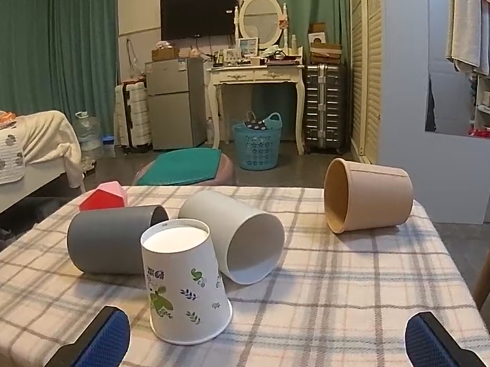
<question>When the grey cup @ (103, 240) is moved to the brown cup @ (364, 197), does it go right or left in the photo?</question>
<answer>Right</answer>
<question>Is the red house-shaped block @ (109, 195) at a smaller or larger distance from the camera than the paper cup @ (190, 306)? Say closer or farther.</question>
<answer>Farther</answer>
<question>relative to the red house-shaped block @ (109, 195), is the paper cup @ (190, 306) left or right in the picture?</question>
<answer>Right</answer>
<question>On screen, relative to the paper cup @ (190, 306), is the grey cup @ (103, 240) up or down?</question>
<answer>Up</answer>
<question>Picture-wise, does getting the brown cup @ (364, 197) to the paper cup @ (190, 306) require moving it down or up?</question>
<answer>Down</answer>
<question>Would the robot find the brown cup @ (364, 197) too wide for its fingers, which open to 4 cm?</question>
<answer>Yes</answer>
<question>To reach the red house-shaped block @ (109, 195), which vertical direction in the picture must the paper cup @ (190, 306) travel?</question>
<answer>Up</answer>
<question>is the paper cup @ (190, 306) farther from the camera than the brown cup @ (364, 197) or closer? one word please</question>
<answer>Closer</answer>
